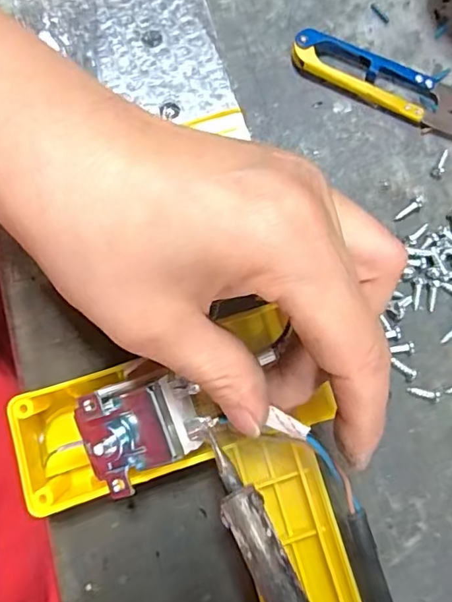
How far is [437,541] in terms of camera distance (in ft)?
0.711

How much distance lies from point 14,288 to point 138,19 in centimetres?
12.8

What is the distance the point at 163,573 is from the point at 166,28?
225mm

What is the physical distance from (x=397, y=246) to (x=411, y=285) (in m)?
0.069

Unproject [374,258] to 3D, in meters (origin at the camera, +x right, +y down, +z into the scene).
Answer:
(0.047, -0.014, 0.160)

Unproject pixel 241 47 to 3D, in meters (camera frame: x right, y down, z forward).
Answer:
(0.007, -0.122, 0.237)

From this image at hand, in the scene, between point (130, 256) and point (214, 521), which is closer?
point (130, 256)

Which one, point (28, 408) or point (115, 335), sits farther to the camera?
point (28, 408)

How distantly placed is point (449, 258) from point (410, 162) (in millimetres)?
48

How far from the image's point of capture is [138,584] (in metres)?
0.219

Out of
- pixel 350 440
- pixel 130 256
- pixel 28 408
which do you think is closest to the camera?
pixel 130 256

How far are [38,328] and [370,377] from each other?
0.487 feet

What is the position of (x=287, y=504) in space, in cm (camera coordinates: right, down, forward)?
(2.4, 7.6, 20.2)

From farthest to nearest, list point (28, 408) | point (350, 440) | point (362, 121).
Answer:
point (362, 121) → point (28, 408) → point (350, 440)

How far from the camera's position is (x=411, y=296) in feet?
0.728

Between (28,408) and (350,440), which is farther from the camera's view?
(28,408)

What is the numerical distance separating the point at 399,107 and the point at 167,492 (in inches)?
7.71

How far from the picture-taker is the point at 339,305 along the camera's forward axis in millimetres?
127

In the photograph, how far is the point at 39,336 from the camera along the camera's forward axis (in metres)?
0.226

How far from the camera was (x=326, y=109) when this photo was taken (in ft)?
0.762

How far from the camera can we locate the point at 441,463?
22.0cm

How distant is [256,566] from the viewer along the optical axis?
0.539ft

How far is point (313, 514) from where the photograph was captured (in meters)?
0.200
